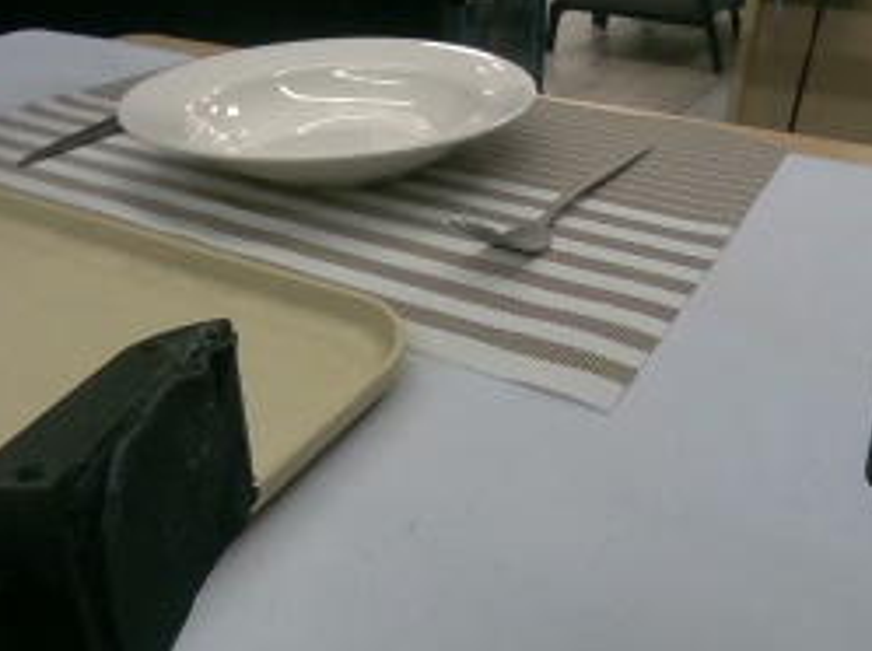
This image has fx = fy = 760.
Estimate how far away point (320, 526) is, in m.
0.202
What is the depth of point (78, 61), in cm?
58.0
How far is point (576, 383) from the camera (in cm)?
25.2
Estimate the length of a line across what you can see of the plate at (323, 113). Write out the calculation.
Real size ≈ 19.8 cm
Edge pixels: (120, 112), (523, 112)
Size in the image = 523 - 120 = 403 px
